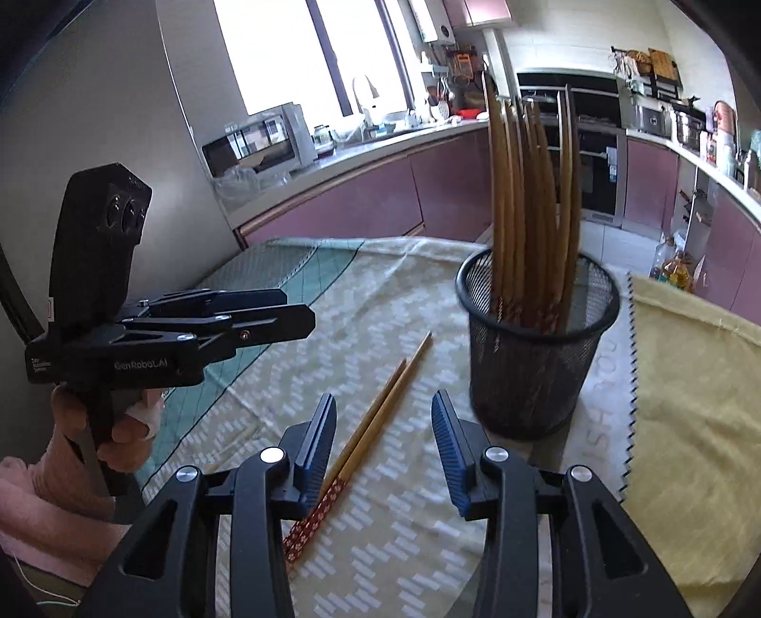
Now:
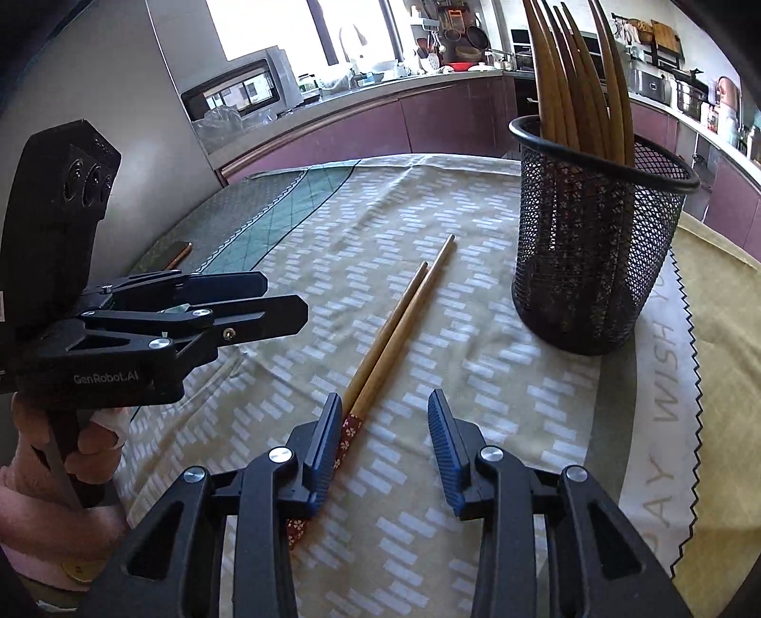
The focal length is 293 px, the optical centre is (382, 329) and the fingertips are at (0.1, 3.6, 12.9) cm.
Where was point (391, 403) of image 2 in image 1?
[368, 470]
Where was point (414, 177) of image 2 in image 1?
[406, 267]
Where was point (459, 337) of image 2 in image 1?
[421, 425]
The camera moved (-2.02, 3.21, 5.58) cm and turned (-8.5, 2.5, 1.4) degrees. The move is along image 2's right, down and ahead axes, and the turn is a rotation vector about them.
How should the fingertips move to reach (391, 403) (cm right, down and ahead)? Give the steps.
Same point in image 1: (368, 470)
Lens distortion: small
With the camera's turn undone = (368, 470) rotated by (8.5, -2.5, -1.4) degrees = (359, 420)
Shift in x = 359 - 391 = -32 px
Pixels from centre = 359 - 382 = -23 px
Depth = (focal length * move right - pixels from centre * move ahead) / shift = (293 * (-2.02) - (-23) * 5.58) / (-32) = (-591.86 - (-128.34)) / (-32) = -463.52 / (-32) = 14.5 cm
Right of the camera = (x - centre x) * depth / focal length = (391 - 382) * 14.5 / 293 = 0.4 cm
Down from the camera = (y - centre y) * depth / focal length = (403 - 329) * 14.5 / 293 = 3.7 cm
From the fingertips = (right, down, depth) - fingertips = (0.4, 3.7, 14.5) - (0.1, 3.6, 12.9) = (0.3, 0.1, 1.6) cm
Between the fingers? maybe
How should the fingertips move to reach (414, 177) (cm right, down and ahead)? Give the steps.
Same point in image 1: (406, 267)
Lens distortion: too large to triangulate
Estimated depth ≈ 26.9 cm
Right of the camera ≈ 3.2 cm
Down from the camera ≈ -15.5 cm
From the fingertips = (right, down, depth) - fingertips = (3.2, -15.5, 26.9) - (0.1, 3.6, 12.9) = (3.1, -19.1, 14.0) cm
Between the fingers? no
